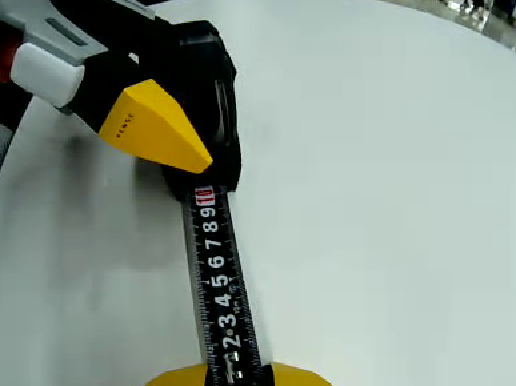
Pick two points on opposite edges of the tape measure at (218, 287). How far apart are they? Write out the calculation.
True size ≈ 2.3 cm
Edges: (194, 293), (243, 283)
Size in the image = √((243 - 194)² + (293 - 283)²) = 50 px
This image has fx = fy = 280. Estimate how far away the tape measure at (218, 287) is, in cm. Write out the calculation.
Depth = focal length × true size / size in the image = 280 × 2.3 / 50 = 12.9 cm
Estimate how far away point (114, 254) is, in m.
0.155
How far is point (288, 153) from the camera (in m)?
0.182
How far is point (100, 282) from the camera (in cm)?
14.8
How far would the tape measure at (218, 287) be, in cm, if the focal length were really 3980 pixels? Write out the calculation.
Depth = focal length × true size / size in the image = 3980 × 2.3 / 50 = 183.1 cm
